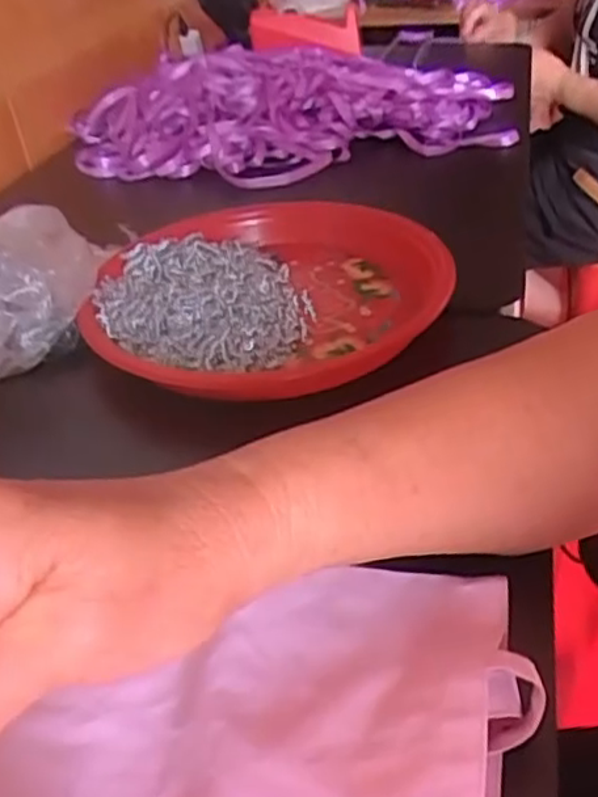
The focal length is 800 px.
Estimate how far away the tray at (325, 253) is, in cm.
52.9
